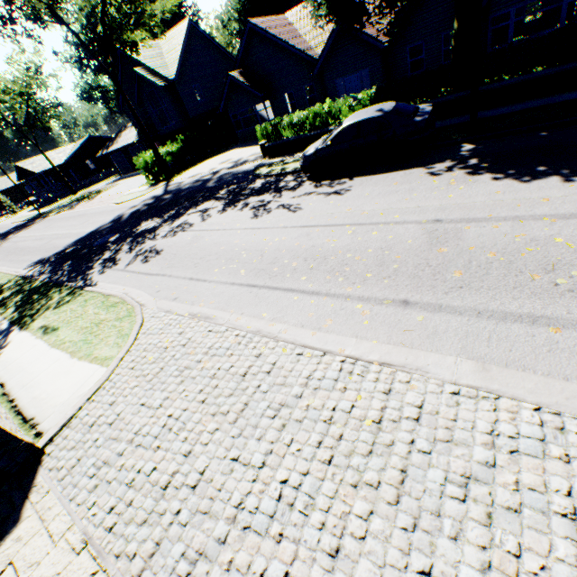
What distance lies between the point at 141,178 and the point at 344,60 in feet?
78.0

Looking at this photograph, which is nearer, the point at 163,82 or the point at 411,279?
the point at 411,279

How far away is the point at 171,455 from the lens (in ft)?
12.6

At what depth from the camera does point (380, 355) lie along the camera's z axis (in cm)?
401

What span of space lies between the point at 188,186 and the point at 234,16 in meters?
53.6

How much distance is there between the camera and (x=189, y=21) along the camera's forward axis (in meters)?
29.3

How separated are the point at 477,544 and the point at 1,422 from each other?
622 centimetres

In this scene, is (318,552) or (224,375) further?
(224,375)

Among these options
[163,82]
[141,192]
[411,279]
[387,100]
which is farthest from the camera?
[163,82]

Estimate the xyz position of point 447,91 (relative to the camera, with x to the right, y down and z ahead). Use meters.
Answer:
(6.49, -8.04, 11.77)

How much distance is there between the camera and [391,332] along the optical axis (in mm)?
4285

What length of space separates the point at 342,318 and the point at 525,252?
3134mm

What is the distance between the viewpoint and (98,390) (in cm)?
537

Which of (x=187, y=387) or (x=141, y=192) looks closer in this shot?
(x=187, y=387)

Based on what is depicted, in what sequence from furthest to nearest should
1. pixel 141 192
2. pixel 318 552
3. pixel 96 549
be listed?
1. pixel 141 192
2. pixel 96 549
3. pixel 318 552

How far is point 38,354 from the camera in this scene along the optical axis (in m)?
7.17

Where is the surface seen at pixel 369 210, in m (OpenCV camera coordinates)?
(2.16, -2.09, 7.72)

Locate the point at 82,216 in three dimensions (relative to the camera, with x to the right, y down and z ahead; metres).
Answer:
(-17.00, -5.92, 23.81)

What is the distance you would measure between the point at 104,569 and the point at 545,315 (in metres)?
5.93

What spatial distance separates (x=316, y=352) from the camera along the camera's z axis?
14.6 feet

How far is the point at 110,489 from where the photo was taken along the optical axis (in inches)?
148

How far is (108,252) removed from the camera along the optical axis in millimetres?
12758

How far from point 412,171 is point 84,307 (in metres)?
10.7
